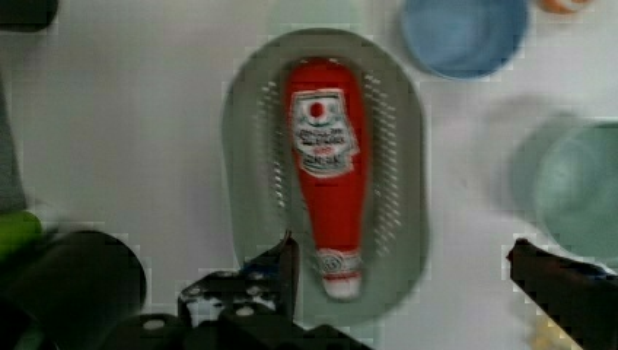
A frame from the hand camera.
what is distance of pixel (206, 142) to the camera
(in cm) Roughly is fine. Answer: The camera is 43 cm from pixel (206, 142).
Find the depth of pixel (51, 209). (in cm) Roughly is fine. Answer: Around 42 cm.
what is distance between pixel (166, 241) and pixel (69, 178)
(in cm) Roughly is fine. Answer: roughly 11 cm
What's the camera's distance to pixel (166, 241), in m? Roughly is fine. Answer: That's 0.42 m.
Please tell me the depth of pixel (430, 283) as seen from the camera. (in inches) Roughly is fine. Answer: Approximately 17 in.
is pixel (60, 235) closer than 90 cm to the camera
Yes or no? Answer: yes
